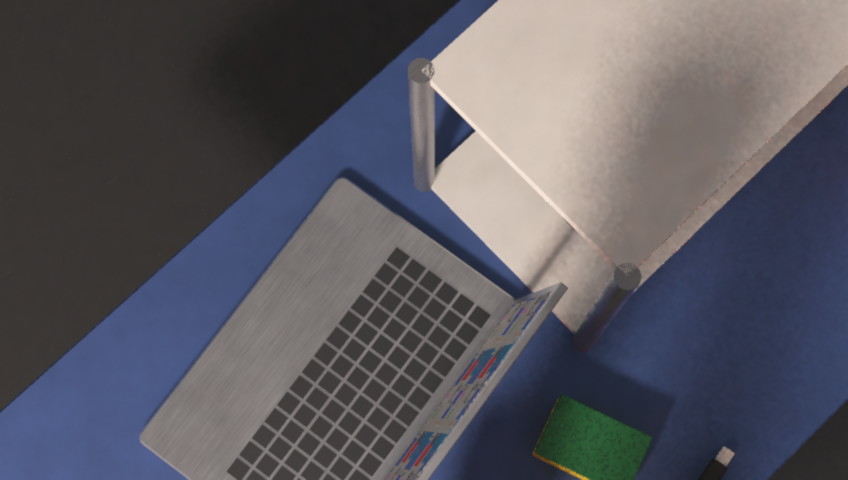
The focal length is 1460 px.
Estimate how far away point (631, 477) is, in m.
1.320
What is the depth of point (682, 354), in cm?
138.3
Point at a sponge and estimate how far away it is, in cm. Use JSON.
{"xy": [590, 443], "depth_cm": 132.6}
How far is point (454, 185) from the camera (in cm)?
140.6
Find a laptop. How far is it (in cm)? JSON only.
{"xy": [347, 356], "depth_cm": 137.3}
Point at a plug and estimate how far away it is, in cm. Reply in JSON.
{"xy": [717, 465], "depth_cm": 134.7}
